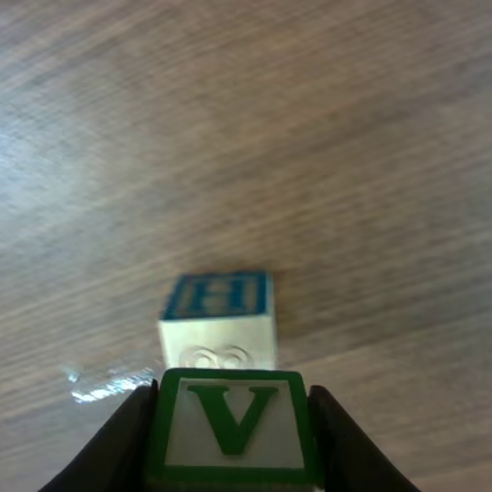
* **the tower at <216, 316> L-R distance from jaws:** left: 4mm
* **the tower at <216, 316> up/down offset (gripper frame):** up: 5mm
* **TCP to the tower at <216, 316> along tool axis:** 27mm
